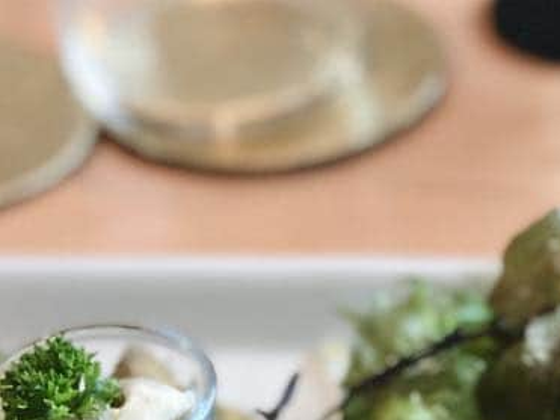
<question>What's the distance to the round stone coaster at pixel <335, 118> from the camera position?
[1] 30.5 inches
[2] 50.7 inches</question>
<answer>[1] 30.5 inches</answer>
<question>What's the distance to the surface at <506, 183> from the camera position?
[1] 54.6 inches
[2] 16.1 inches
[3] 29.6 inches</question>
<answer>[3] 29.6 inches</answer>
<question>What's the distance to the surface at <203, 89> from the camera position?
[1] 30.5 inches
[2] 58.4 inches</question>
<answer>[1] 30.5 inches</answer>
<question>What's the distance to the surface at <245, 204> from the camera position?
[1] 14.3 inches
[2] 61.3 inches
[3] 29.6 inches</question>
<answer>[3] 29.6 inches</answer>
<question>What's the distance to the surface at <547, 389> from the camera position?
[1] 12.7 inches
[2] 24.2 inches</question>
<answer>[2] 24.2 inches</answer>
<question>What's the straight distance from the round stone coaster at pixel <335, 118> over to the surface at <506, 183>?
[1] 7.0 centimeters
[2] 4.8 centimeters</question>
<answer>[2] 4.8 centimeters</answer>
